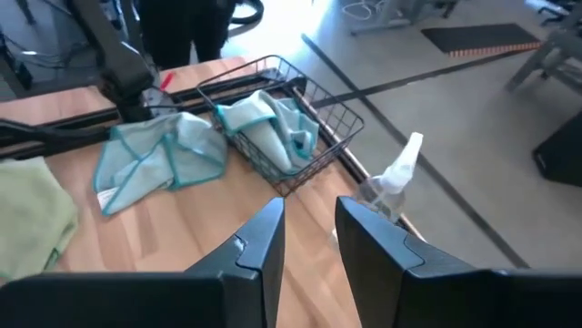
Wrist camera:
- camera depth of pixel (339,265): 53 cm
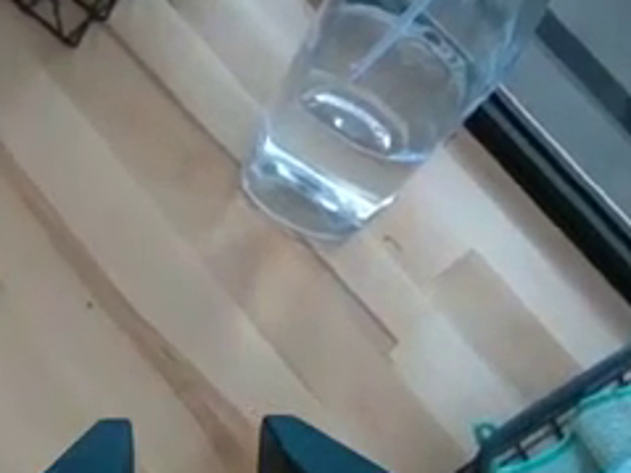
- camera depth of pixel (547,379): 48 cm
